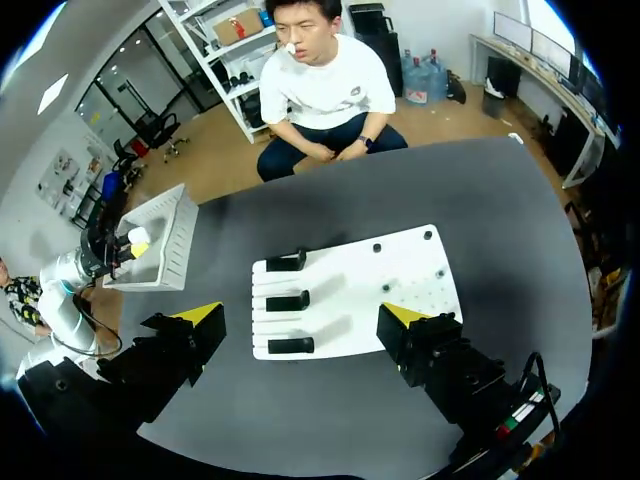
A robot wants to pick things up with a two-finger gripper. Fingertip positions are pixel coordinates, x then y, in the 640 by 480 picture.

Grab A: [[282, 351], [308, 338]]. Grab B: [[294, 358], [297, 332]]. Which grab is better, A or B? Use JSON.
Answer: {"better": "B", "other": "too_narrow"}

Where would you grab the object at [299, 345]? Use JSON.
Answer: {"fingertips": [[294, 330], [296, 360]]}

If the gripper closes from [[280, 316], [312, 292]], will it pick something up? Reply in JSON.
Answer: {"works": false, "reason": "slips"}

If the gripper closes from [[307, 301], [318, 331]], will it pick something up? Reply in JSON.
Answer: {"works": false, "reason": "finger_hits_object"}

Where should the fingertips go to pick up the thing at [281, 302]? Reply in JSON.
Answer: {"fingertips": [[291, 291], [292, 319]]}

